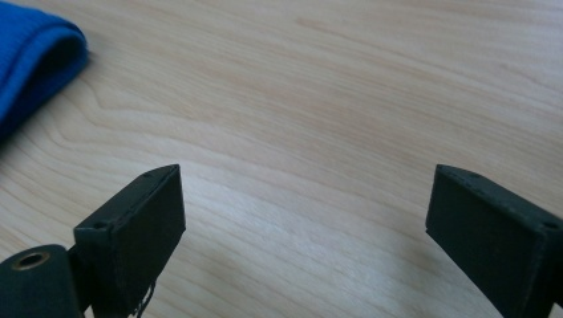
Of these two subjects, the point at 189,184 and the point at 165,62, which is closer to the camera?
the point at 189,184

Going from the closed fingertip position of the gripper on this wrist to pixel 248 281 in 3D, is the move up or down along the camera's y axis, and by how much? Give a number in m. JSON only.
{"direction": "down", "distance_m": 0.040}

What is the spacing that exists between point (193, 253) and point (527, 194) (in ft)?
0.449

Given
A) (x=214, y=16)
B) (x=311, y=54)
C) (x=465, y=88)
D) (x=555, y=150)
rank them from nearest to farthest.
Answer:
(x=555, y=150) < (x=465, y=88) < (x=311, y=54) < (x=214, y=16)

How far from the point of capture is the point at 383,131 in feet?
0.447

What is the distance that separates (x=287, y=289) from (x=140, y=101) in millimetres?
128

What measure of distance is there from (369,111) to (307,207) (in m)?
0.059

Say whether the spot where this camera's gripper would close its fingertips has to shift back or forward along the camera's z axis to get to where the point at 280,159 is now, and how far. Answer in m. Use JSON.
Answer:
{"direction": "forward", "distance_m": 0.022}

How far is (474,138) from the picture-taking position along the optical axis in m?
0.130

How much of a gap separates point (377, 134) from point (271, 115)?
0.053 m

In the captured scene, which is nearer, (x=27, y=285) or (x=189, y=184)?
(x=27, y=285)

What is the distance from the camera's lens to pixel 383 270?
0.106 meters

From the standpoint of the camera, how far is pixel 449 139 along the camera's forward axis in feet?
0.428

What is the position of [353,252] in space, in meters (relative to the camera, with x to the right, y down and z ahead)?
(0.028, 0.036, 0.111)

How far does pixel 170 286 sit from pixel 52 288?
0.067 metres

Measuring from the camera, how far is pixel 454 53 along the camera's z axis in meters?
0.156

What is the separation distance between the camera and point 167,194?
0.080 m

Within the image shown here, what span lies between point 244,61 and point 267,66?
0.015 m

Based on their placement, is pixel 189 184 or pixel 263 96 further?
pixel 263 96

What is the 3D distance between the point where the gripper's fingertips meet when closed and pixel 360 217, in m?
0.030

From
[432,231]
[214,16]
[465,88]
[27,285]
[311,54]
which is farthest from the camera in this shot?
[214,16]

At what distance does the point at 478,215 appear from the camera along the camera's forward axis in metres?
0.070

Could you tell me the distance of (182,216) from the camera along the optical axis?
0.290ft

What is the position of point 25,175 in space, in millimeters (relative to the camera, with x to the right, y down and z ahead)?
(-129, 9, 145)

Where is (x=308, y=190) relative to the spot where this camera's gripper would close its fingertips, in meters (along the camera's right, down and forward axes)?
(0.003, 0.007, 0.013)

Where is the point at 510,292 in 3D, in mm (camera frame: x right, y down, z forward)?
(50, 29, 63)

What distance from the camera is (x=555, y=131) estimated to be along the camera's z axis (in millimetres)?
127
